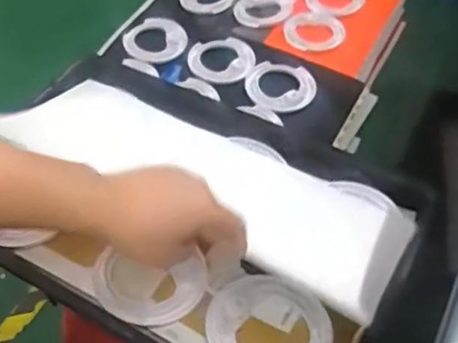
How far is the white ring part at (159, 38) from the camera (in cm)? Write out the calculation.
Edge pixels: (121, 41), (188, 41)
Actual span: about 14.5 cm
Apparent span = 188 - 121 = 67 px
Focal length: about 570 px
Distance from the camera = focal length * actual span / apparent span = 570 * 14.5 / 67 = 123.4 cm
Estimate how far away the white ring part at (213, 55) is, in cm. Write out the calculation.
Edge pixels: (187, 61), (255, 61)
Actual span: about 14.3 cm
Apparent span = 255 - 187 = 68 px
Distance from the camera = focal length * actual span / apparent span = 570 * 14.3 / 68 = 119.9 cm
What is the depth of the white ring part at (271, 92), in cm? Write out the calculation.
Edge pixels: (244, 88), (317, 88)
Actual span: about 14.5 cm
Apparent span = 317 - 244 = 73 px
Distance from the camera = focal length * actual span / apparent span = 570 * 14.5 / 73 = 113.2 cm
